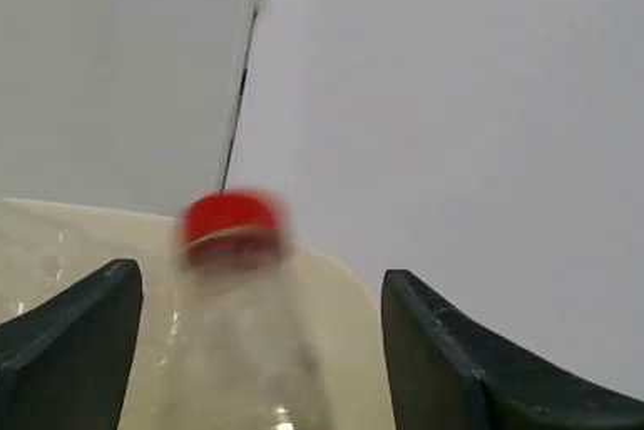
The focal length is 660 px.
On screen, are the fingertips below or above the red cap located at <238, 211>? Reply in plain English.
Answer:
In the photo, the fingertips are below the red cap located at <238, 211>.
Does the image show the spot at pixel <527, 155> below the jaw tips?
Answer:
No.
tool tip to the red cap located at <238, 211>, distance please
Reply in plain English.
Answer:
That's about 9.6 centimeters.
